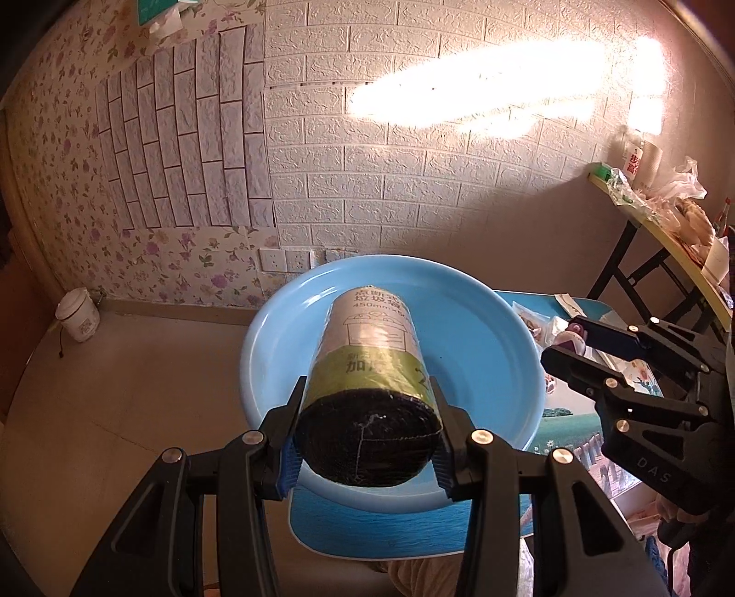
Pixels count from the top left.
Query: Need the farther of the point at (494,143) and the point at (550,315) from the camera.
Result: The point at (494,143).
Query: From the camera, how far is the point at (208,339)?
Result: 102.4 cm.
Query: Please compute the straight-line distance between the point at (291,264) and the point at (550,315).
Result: 73.6 cm.
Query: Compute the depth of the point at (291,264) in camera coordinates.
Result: 86.8 cm.
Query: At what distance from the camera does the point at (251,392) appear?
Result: 18.7 cm.
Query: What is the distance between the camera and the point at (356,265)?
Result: 30.5 cm.
